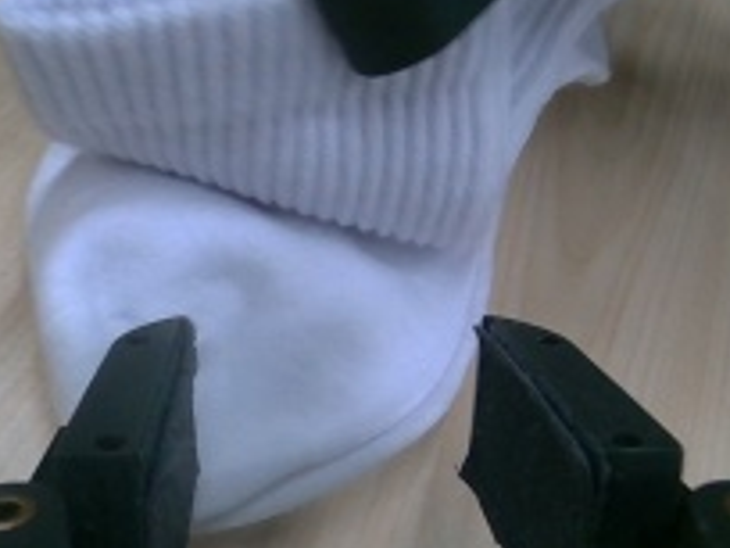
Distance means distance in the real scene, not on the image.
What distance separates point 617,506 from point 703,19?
237mm

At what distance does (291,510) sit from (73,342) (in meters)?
0.044

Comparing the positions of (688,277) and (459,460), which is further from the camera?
(688,277)

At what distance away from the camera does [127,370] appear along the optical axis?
7.9cm

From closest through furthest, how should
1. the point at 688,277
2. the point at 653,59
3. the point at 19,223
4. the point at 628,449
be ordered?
the point at 628,449 → the point at 19,223 → the point at 688,277 → the point at 653,59

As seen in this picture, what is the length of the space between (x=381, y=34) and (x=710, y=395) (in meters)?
0.118

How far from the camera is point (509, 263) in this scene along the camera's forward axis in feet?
0.562

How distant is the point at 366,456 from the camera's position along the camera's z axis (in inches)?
4.59

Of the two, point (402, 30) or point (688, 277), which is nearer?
point (402, 30)

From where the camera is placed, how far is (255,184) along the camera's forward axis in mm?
111

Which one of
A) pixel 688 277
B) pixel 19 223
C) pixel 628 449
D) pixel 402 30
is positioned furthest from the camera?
pixel 688 277

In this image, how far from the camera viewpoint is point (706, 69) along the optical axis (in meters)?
0.249

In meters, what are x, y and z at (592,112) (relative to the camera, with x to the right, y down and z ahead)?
(0.058, -0.041, 0.214)

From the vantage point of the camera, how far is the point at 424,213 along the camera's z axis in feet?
0.372

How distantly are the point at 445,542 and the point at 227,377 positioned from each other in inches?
2.01

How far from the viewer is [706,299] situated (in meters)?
0.191

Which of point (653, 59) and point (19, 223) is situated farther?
point (653, 59)

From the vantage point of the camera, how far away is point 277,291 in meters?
0.108

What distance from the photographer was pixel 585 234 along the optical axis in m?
0.187

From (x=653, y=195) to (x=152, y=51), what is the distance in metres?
0.143

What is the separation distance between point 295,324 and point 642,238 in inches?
4.51

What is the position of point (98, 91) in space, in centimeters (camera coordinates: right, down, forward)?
(-3.4, -2.3, 9.8)

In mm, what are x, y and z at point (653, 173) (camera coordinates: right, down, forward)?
(72, -25, 210)
